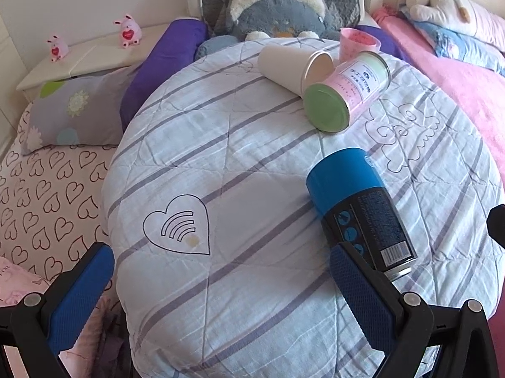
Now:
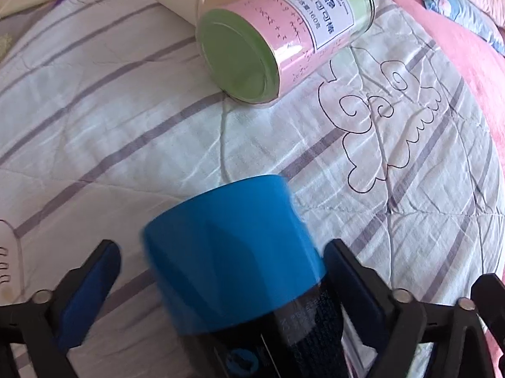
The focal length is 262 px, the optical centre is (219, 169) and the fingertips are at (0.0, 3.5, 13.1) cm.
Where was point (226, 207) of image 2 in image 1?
[345, 157]
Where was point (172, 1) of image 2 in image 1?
[279, 77]
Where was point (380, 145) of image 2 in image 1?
[402, 150]
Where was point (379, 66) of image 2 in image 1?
[397, 108]
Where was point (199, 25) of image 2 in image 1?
[304, 92]
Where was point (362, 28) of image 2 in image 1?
[384, 87]
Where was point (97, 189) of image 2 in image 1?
[260, 174]
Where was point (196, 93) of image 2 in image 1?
[303, 129]
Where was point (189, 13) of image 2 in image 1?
[294, 85]
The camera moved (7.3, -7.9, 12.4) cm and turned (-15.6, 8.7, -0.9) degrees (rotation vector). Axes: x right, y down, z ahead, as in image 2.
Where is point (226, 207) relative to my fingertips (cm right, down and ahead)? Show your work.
Match in image 1: (345, 157)
Lens distortion: large, but it has little effect on this depth
Without the rotation = (345, 157) rotated by (15.6, -8.7, 0.9) degrees = (304, 87)
Disparity in y = 87 − 207 = -120 px
Pixels from centre = 87 − 169 = -82 px
Depth = (focal length × move down − pixels from centre × move ahead) / disparity = (262 × (-7.9) − (-82) × 12.4) / (-120) = (-2069.8 − (-1016.8)) / (-120) = -1053 / (-120) = 8.8 cm
Right of the camera = (x − centre x) × depth / focal length = (226 − 219) × 8.8 / 262 = 0.2 cm
Down from the camera = (y − centre y) × depth / focal length = (207 − 169) × 8.8 / 262 = 1.3 cm
From the fingertips = (right, down, depth) − fingertips = (0.2, 1.3, 8.8) − (0.0, 3.5, 13.1) = (0.2, -2.2, -4.3) cm
Is that point where the fingertips would close? no
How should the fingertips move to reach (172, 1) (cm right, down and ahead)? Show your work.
Match in image 1: (279, 77)
Lens distortion: too large to triangulate
Depth ≈ 17.0 cm
Right of the camera ≈ -3.7 cm
Down from the camera ≈ -13.1 cm
From the fingertips = (right, down, depth) − fingertips = (-3.7, -13.1, 17.0) − (0.0, 3.5, 13.1) = (-3.7, -16.6, 3.9) cm
Is that point where the fingertips would close? no
